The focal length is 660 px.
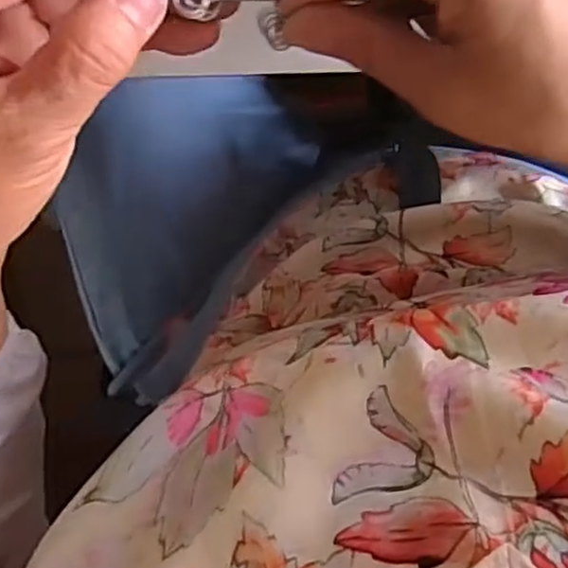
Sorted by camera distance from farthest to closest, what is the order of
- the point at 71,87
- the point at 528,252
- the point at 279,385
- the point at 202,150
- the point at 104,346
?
1. the point at 104,346
2. the point at 202,150
3. the point at 528,252
4. the point at 279,385
5. the point at 71,87

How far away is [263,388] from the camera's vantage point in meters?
0.235

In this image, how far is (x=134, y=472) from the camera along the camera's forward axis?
0.775 feet

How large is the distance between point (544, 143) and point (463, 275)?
96 millimetres

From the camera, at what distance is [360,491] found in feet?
0.678

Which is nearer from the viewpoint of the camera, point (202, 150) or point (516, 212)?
point (516, 212)

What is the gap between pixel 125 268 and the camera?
416 millimetres

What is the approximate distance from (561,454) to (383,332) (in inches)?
2.73

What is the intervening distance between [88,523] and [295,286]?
0.134 metres

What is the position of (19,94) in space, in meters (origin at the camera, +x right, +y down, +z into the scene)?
(-0.069, -0.050, 0.180)

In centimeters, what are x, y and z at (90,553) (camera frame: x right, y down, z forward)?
(-5.8, 8.2, 23.1)

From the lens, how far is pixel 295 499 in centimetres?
20.7

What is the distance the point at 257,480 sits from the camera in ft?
0.697

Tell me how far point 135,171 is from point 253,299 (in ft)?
0.407

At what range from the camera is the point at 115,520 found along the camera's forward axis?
0.233m

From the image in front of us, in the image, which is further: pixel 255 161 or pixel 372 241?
pixel 255 161

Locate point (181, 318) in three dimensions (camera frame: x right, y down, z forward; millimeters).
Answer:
(-61, 19, 428)

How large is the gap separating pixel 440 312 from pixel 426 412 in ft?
0.120

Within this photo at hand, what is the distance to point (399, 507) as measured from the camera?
0.649 ft

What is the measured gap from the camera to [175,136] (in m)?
0.393

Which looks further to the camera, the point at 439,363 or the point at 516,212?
the point at 516,212

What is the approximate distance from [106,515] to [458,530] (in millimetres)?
114

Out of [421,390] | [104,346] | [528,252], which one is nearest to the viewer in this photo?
[421,390]
